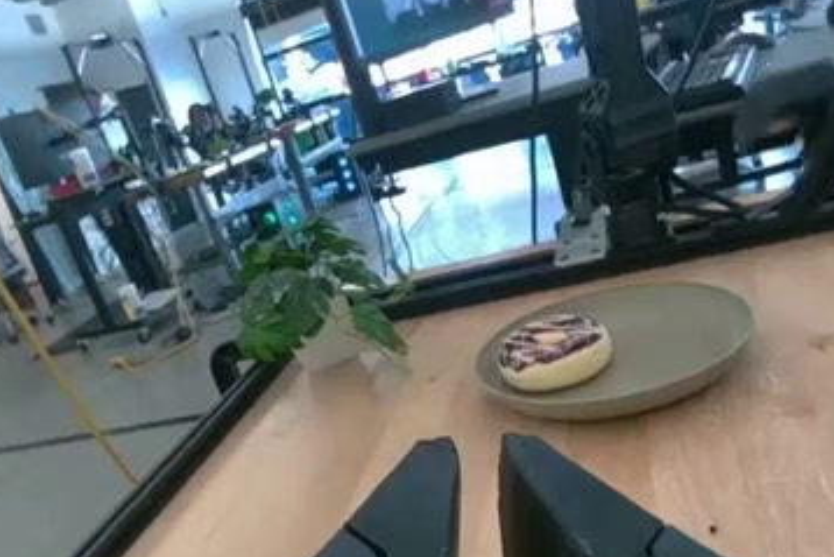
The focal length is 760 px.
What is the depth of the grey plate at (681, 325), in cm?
51.9
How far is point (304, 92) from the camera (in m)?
4.652
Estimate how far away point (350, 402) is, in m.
0.638
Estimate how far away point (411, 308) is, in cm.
79.1
